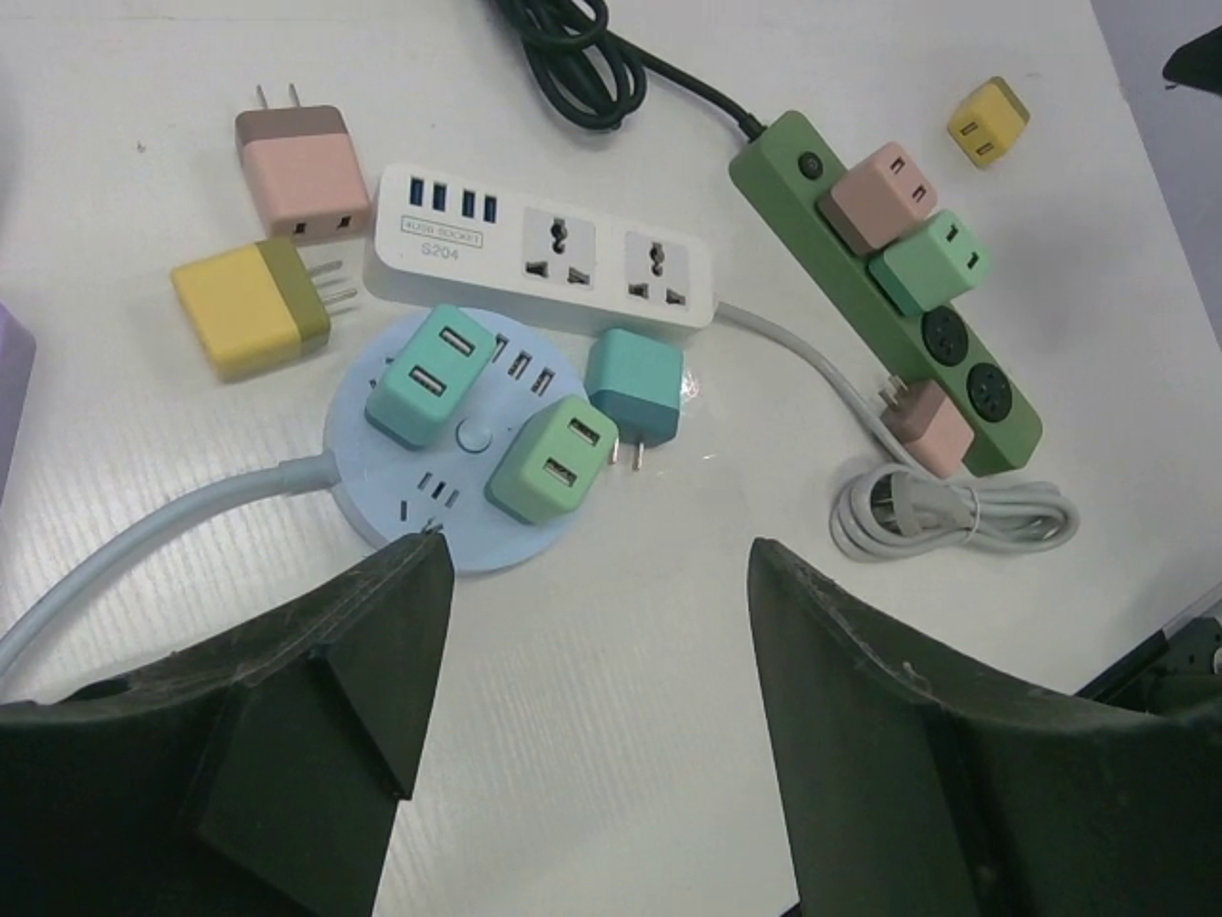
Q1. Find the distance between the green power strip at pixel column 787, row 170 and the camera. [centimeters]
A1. Roughly 39.9 centimeters

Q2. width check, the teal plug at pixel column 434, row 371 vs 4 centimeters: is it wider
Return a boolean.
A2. False

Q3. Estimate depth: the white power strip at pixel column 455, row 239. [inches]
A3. Roughly 12.1 inches

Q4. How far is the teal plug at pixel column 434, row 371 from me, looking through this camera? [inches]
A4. Roughly 9.8 inches

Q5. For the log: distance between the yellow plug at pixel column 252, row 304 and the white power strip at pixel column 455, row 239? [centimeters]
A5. Roughly 8.3 centimeters

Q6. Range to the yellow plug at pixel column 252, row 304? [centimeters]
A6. Roughly 27.2 centimeters

